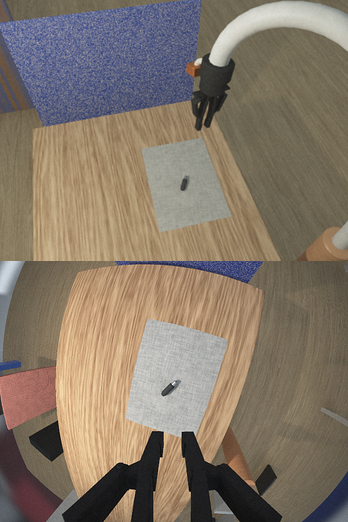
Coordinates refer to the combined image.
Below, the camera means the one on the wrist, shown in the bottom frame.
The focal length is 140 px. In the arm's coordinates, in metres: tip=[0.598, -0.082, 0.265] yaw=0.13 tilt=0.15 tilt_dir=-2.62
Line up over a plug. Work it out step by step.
Plug: at (169, 388)
Where the gripper would land: (186, 385)
Gap right in the image ≈ -0.043 m
Gap up in the image ≈ -0.005 m
Image right, in the arm's axes = (cos(yaw), sin(yaw)) = (cos(0.13), sin(0.13)) = (0.992, 0.130)
Image up, in the arm's axes = (-sin(yaw), cos(yaw)) = (-0.130, 0.992)
Move = gap right * image right + gap up * image up = -0.043 * (0.992, 0.130) + (-0.005) * (-0.130, 0.992) = (-0.042, -0.011) m
Target = tip + move = (0.598, -0.082) + (-0.042, -0.011) = (0.556, -0.093) m
Distance to move = sqrt((-0.042)^2 + (-0.011)^2) = 0.043 m
Lined up already (within 0.02 m)? 0.043 >= 0.02, so no
